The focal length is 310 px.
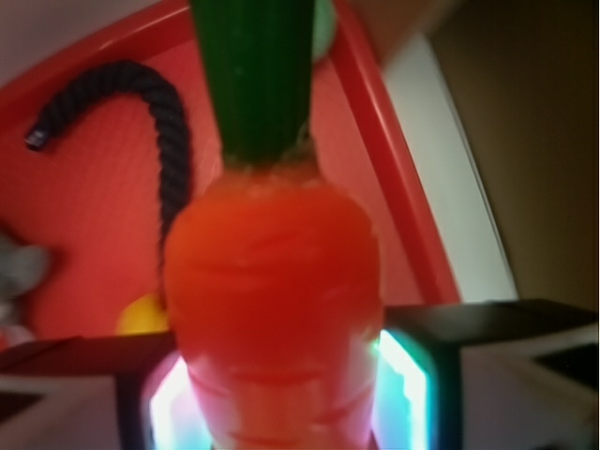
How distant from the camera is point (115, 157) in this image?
18.7cm

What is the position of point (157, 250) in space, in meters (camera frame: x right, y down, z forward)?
(-0.080, 0.013, 0.192)

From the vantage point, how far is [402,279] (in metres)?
0.199

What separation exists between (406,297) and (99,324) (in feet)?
0.659

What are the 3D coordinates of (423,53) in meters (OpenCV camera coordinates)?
(0.084, -0.107, 0.181)

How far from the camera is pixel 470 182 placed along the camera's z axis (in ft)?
0.641

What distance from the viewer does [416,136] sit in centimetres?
18.7

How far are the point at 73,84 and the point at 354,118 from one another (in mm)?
165

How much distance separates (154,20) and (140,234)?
0.123m

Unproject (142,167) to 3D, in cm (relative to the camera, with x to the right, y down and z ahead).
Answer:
(-8.8, -3.8, 18.8)

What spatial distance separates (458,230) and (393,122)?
0.088 meters

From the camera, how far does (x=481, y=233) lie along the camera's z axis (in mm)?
202

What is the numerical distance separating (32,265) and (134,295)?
62mm

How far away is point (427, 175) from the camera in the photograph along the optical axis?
7.47 inches

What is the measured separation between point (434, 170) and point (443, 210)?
0.027 metres

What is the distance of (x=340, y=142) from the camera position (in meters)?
0.185

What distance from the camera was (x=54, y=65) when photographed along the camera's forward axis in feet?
0.530

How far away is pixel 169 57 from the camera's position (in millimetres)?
173
